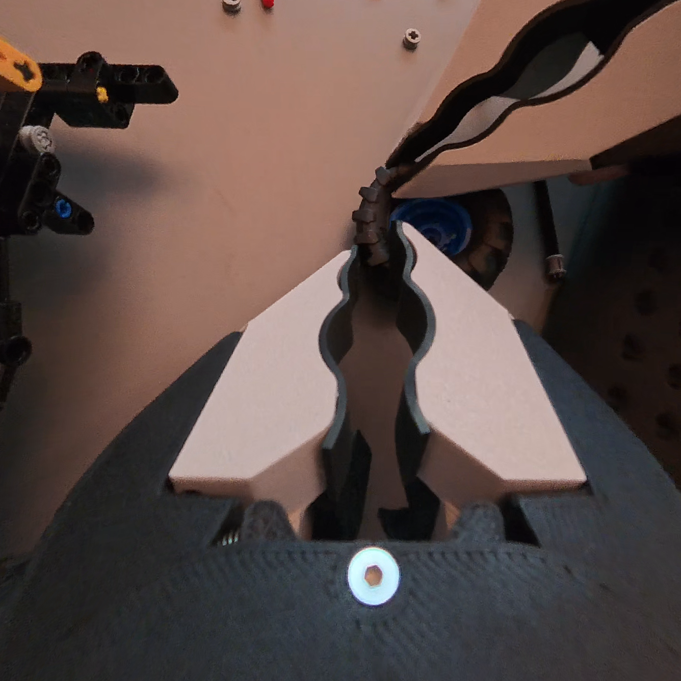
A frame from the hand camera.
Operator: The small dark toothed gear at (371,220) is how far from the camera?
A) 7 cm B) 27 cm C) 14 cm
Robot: C
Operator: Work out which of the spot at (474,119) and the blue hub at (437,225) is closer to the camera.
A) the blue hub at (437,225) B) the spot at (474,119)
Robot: A
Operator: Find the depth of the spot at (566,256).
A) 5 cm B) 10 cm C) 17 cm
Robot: C
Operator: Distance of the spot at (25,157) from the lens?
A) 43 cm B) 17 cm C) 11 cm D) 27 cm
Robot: C
